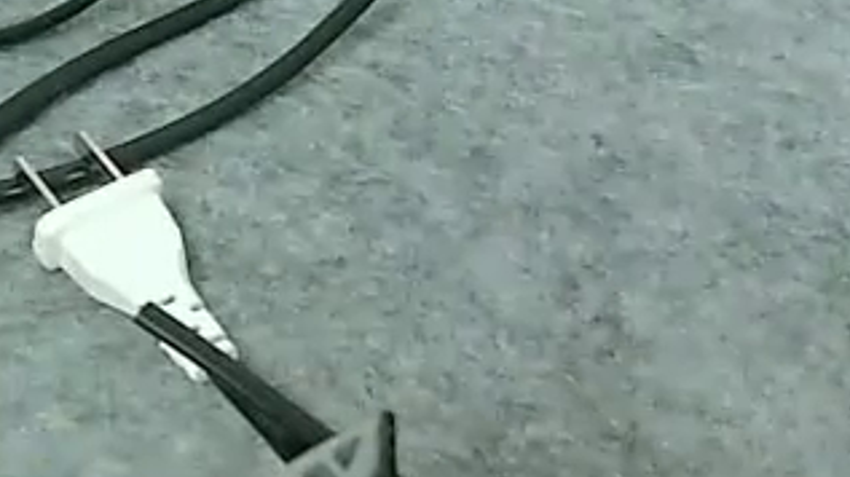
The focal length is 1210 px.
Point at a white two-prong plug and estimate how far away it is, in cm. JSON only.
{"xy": [113, 237], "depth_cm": 18.7}
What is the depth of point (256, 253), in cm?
19.9
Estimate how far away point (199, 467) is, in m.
0.176
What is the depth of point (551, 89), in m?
0.238
